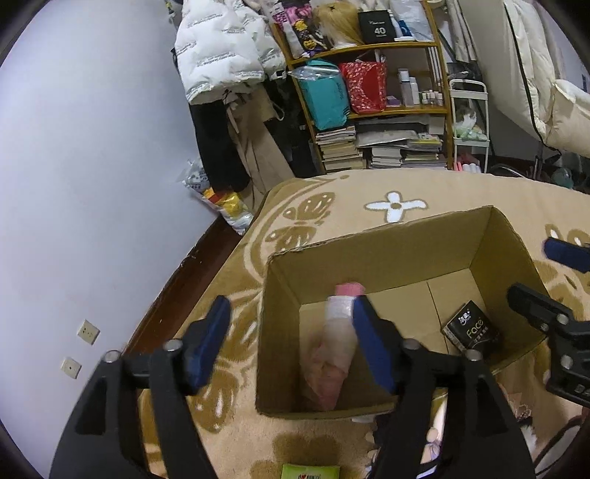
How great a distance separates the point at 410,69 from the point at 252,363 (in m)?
1.342

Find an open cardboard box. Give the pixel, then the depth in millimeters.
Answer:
[369, 254], 214 millimeters

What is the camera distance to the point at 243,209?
1153 millimetres

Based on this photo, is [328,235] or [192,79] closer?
[328,235]

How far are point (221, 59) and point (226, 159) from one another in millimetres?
465

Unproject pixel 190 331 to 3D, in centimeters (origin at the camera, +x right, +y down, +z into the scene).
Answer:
(-4.1, 3.7, 8.0)

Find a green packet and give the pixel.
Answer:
(309,471)

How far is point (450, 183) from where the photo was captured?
38.2 cm

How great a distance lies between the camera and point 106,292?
0.723 metres

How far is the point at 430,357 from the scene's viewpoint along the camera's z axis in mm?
65

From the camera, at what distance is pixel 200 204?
3.865ft

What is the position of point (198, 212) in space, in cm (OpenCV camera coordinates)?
(-51.1, -15.4, 117.4)

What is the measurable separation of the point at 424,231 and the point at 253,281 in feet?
0.894

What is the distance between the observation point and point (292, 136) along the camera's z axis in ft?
3.604

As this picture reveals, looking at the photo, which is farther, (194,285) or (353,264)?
(194,285)

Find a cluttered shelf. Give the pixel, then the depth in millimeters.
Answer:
(372, 99), 828 millimeters

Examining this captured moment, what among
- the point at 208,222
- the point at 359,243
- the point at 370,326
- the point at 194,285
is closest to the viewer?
the point at 370,326

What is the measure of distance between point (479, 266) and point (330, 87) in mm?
904

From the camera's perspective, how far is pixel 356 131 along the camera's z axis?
39.47 inches

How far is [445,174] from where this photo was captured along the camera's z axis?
41.0cm
